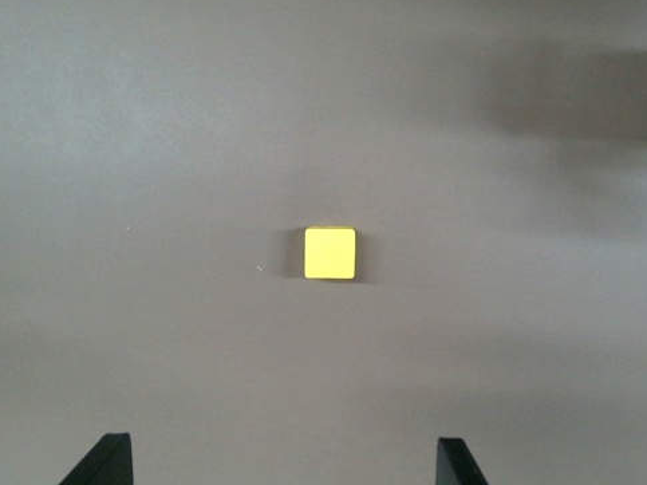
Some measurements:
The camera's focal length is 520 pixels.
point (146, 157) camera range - 561 millimeters.
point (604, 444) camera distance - 581 millimeters.
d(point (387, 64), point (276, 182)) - 170 millimeters.
